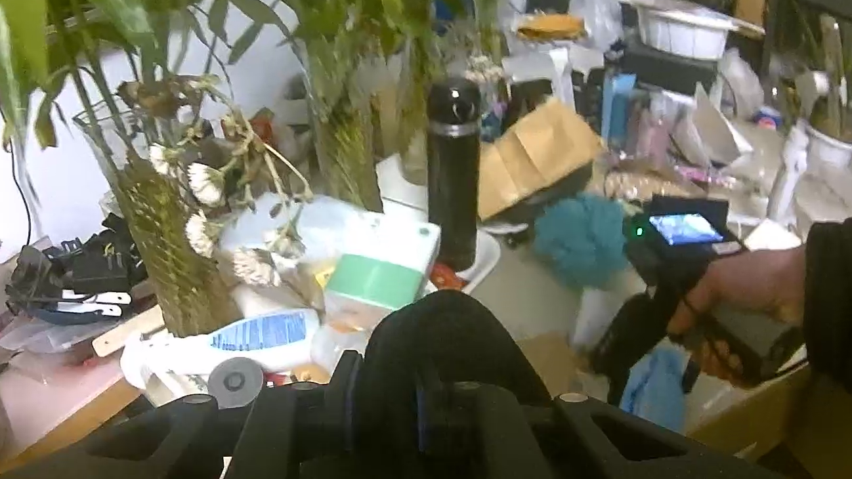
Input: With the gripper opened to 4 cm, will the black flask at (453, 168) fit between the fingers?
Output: Nope
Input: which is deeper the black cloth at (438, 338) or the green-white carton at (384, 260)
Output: The green-white carton
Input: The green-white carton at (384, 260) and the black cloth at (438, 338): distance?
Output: 36.6 cm
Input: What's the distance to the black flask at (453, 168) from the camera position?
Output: 53.0 cm
